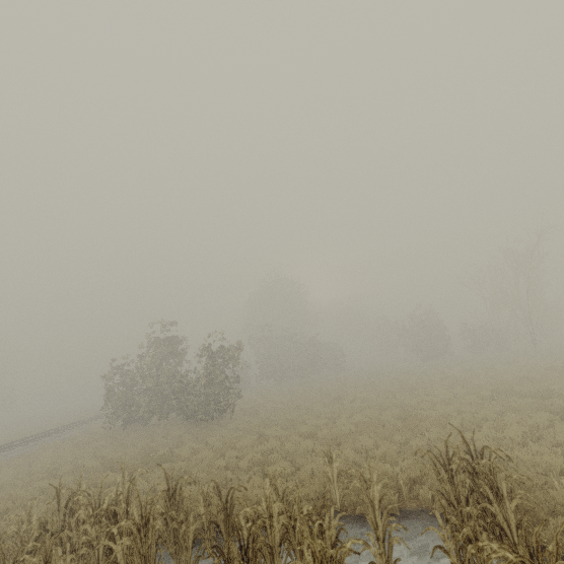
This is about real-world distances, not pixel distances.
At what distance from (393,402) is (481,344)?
81.1ft

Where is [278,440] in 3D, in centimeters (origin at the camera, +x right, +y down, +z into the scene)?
(-15, 648, 1328)

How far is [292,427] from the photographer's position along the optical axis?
604 inches

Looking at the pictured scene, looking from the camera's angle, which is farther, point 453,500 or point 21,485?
point 21,485

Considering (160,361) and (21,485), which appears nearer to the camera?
(21,485)

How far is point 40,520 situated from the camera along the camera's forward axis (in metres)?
6.81

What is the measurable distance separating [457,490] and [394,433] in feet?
24.2

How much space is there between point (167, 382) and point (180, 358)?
1.98 metres

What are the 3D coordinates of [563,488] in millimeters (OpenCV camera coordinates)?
(5601, 4128, 6611)

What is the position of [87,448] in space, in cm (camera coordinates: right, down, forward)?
(-1110, 959, 1859)

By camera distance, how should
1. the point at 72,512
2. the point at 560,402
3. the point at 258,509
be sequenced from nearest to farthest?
the point at 258,509 → the point at 72,512 → the point at 560,402

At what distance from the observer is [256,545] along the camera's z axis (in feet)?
16.3

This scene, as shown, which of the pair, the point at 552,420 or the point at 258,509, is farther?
the point at 552,420

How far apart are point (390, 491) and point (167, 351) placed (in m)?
17.8

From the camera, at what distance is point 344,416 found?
15.9 m

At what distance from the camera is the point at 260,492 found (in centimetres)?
847

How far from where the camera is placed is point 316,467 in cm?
976

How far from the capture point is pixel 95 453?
16093 millimetres

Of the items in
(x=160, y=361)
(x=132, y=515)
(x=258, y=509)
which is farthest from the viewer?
(x=160, y=361)

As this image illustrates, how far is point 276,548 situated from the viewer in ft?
17.8
